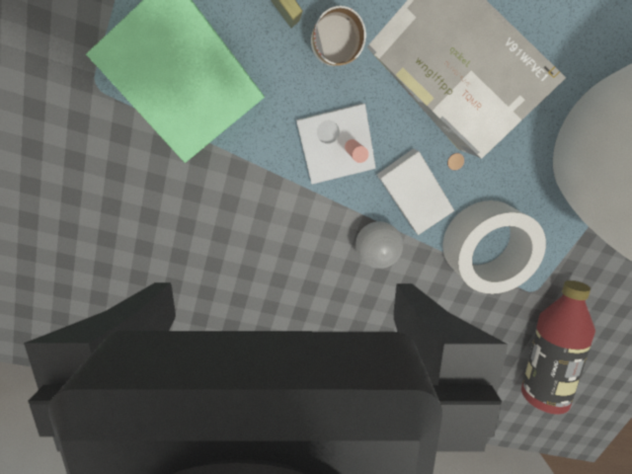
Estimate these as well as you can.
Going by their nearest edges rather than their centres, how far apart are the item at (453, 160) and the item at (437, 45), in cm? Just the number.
0.4
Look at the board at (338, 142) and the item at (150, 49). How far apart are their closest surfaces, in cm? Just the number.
4.1
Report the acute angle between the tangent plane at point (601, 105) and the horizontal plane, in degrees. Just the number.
77
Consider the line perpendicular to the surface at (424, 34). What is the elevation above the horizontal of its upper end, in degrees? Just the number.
71
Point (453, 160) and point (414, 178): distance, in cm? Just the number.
5.9
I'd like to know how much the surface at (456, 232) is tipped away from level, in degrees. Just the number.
90
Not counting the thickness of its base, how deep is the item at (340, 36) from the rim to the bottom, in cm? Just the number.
4.0
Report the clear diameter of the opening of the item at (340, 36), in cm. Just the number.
4.6
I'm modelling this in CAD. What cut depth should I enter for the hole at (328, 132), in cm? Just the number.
0.9
